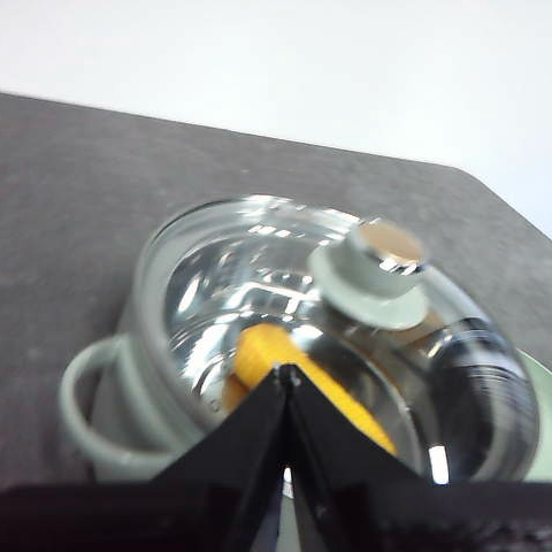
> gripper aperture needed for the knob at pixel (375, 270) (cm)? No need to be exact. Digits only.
6
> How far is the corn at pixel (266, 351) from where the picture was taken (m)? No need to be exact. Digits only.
0.34
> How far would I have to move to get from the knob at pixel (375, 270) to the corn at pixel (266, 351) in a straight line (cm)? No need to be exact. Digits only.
11
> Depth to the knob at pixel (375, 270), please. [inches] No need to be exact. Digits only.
10
